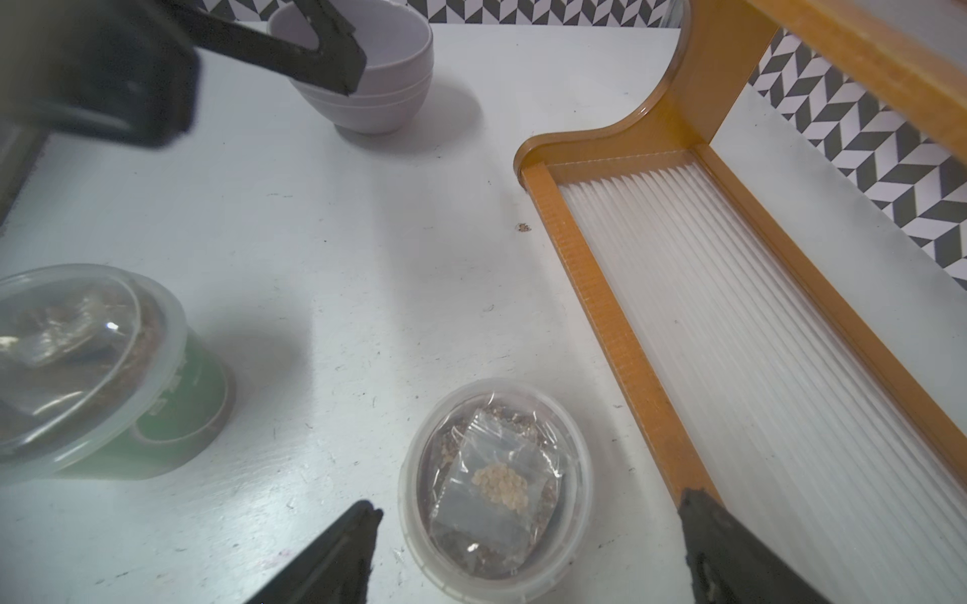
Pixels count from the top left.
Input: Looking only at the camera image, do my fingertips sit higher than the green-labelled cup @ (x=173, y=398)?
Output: No.
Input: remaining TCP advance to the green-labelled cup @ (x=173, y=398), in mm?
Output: Approximately 47 mm.
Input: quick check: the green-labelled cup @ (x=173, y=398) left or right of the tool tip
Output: Going by the photo, left.
